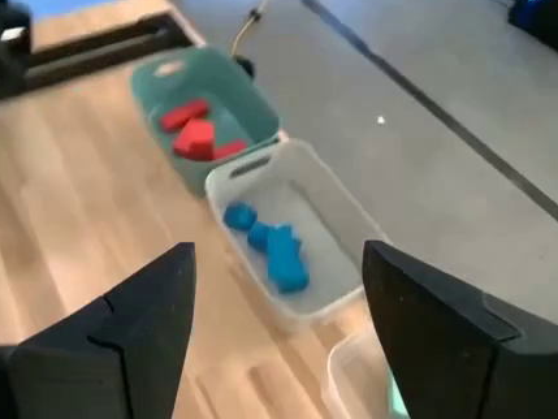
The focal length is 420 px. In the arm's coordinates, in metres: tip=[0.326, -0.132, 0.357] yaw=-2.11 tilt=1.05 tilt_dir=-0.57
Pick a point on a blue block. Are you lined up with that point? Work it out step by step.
Blue block: at (241, 215)
Spot straight below the gripper: below the picture
Error right in the picture ≈ -0.002 m
Error up in the picture ≈ 0.248 m
Picture right, in the arm's axes = (cos(yaw), sin(yaw)) = (cos(-2.11), sin(-2.11)) = (-0.513, -0.858)
Picture up, in the arm's axes = (-sin(yaw), cos(yaw)) = (0.858, -0.513)
Move = error right * picture right + error up * picture up = -0.002 * (-0.513, -0.858) + 0.248 * (0.858, -0.513) = (0.214, -0.126) m
Goal = tip + move = (0.326, -0.132) + (0.214, -0.126) = (0.540, -0.258) m
Distance to move = sqrt(0.214^2 + (-0.126)^2) = 0.248 m
Lined up (within 0.02 m)? 0.248 >= 0.02, so no
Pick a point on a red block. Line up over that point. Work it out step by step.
Red block: at (194, 139)
Spot straight below the gripper: below the picture
Error right in the picture ≈ -0.061 m
Error up in the picture ≈ 0.319 m
Picture right, in the arm's axes = (cos(yaw), sin(yaw)) = (cos(-2.11), sin(-2.11)) = (-0.513, -0.858)
Picture up, in the arm's axes = (-sin(yaw), cos(yaw)) = (0.858, -0.513)
Move = error right * picture right + error up * picture up = -0.061 * (-0.513, -0.858) + 0.319 * (0.858, -0.513) = (0.305, -0.111) m
Goal = tip + move = (0.326, -0.132) + (0.305, -0.111) = (0.631, -0.243) m
Distance to move = sqrt(0.305^2 + (-0.111)^2) = 0.325 m
Lined up before the move (within 0.02 m)? 0.325 >= 0.02, so no
